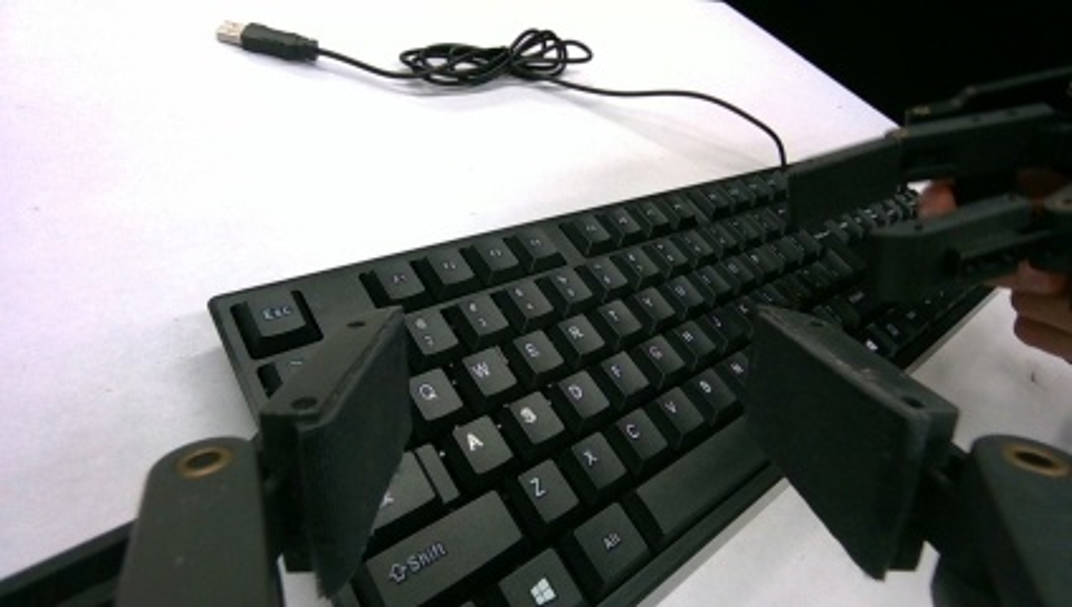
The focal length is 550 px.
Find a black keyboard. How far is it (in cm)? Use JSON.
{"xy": [585, 464], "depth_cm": 15.5}
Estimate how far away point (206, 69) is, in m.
0.25
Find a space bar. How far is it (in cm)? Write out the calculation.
Location: (691, 486)
Edge pixels: (681, 462), (714, 506)
Apparent size = √((714 − 681)² + (506 − 462)²) = 55 px
Physical size ≈ 1.6 cm
Distance = focal length × physical size / apparent size = 550 × 1.6 / 55 = 16.0 cm
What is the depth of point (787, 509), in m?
0.19
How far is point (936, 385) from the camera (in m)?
0.27
